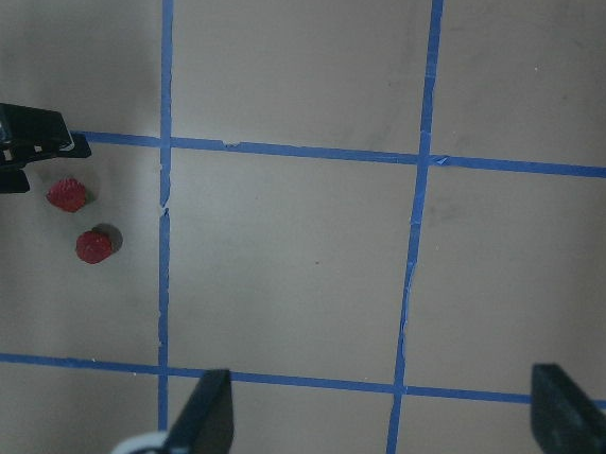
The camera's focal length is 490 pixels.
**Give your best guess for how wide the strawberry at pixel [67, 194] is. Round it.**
3 cm.

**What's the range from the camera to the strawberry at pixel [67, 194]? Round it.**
45 cm.

